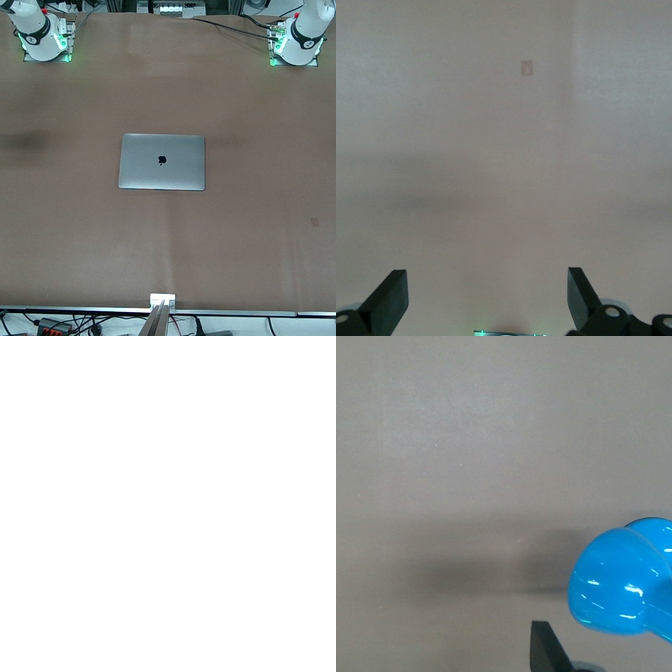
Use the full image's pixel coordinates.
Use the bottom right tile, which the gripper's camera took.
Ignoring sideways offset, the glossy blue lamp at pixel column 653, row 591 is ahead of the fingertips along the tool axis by fourteen centimetres.
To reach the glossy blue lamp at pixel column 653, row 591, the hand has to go right.
